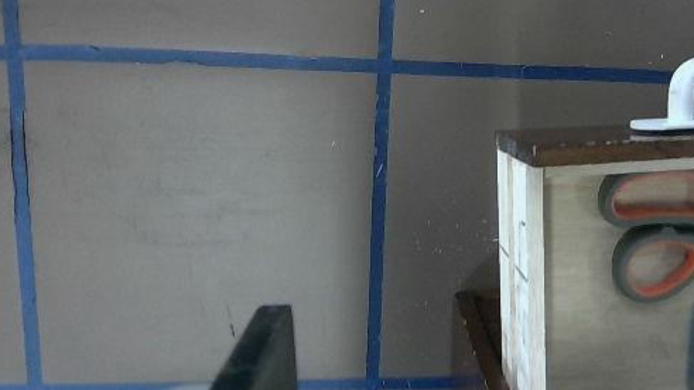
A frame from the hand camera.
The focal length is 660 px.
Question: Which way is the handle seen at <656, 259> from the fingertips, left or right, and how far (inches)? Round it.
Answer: 4 in right

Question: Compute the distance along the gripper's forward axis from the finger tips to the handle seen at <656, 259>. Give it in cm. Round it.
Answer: 21 cm

